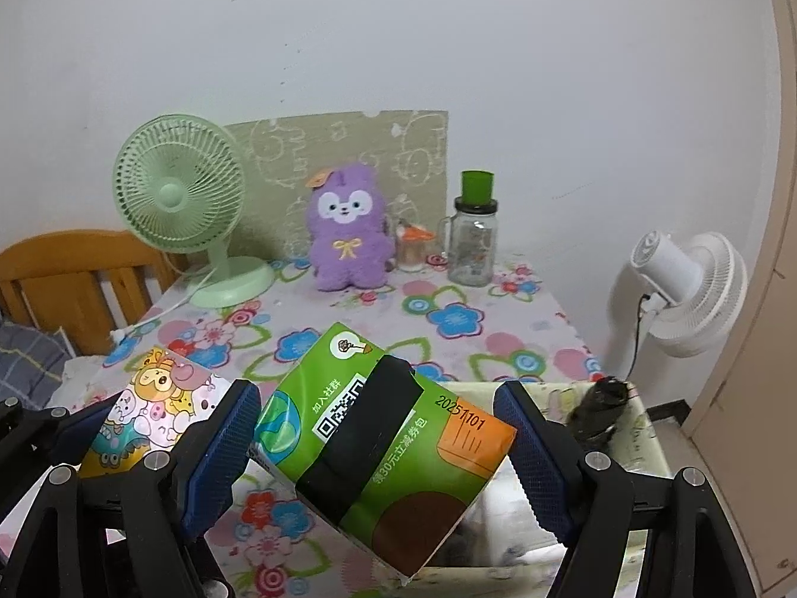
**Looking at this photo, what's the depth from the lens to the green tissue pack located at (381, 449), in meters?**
Close to 0.096m.

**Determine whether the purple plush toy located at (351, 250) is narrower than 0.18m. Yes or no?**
yes

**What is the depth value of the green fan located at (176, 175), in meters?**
The green fan located at (176, 175) sits about 0.433m away.

